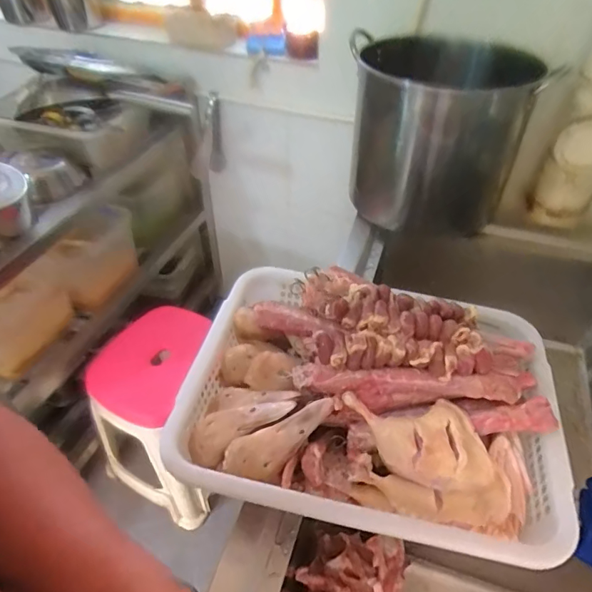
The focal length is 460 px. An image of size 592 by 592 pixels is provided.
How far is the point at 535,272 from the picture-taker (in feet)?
3.089

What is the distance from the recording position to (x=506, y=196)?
105.8cm

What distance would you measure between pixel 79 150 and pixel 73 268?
0.973 ft

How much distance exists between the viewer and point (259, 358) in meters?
0.555

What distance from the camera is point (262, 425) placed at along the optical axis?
20.07 inches

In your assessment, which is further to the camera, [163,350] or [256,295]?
[163,350]

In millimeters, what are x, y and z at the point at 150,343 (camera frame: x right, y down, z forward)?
(-365, 119, 1147)

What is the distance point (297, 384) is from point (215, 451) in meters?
0.116

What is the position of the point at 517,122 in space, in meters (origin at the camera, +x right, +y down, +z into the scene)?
(0.393, -0.308, 0.808)

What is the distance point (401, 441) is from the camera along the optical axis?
476mm

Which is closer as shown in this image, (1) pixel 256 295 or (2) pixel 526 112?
(1) pixel 256 295

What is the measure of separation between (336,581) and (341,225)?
1.084m

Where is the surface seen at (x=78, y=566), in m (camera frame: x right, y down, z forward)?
(-0.131, 0.164, 0.276)

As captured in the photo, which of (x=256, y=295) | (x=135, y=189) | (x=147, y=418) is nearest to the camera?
(x=256, y=295)

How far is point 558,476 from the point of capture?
486mm

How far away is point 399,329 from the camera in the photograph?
53.0cm

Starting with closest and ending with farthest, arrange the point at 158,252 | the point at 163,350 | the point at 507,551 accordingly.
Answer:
the point at 507,551, the point at 163,350, the point at 158,252

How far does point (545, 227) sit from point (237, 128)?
2.592 feet

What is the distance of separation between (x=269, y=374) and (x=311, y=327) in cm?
8.9

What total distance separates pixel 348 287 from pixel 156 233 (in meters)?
0.985

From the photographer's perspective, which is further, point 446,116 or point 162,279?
point 162,279

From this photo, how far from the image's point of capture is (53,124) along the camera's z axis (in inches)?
41.18

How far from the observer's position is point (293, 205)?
4.927ft
